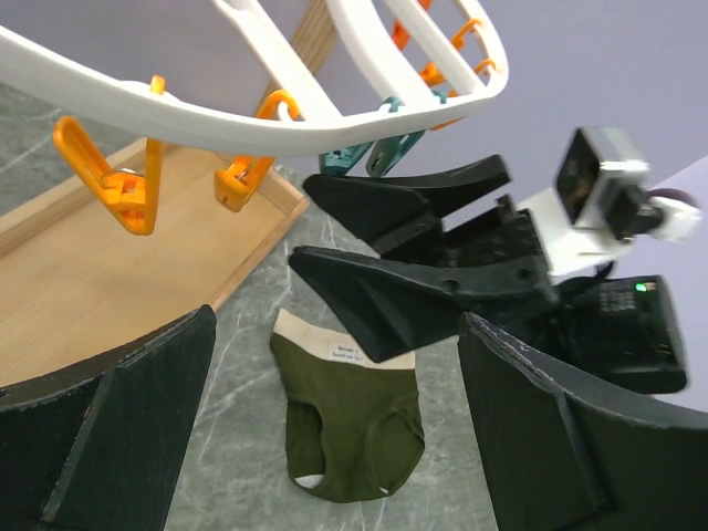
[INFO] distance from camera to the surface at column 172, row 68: 0.645 meters
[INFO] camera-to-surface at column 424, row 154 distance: 0.822 meters
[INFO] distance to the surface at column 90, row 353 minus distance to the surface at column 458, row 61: 0.204 meters
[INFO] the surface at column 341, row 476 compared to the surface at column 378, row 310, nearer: the surface at column 378, row 310
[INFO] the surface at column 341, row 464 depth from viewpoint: 0.577 meters
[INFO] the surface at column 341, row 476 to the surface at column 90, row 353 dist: 0.344 meters
